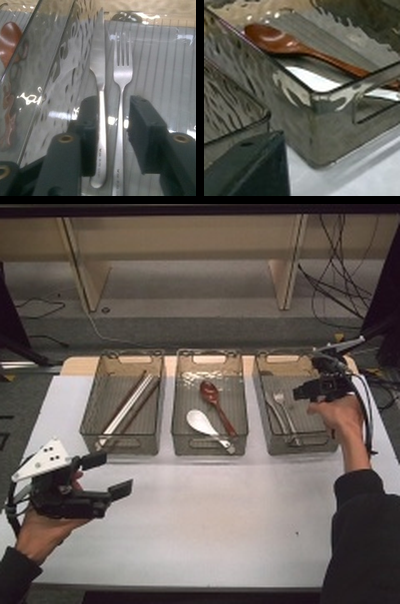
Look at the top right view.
1. Where along the depth axis is pixel (222, 89), counting from the camera in cm? Just the number.
29.7
2. Can you tell how far pixel (353, 115) is from the camera in cm? Just the number.
29.4
3. Could you estimate how far the brown spoon at (296, 48) is from the camera in cm? Just the number.
42.6
4. Range to pixel (358, 184) in cm? Just the number.
29.7
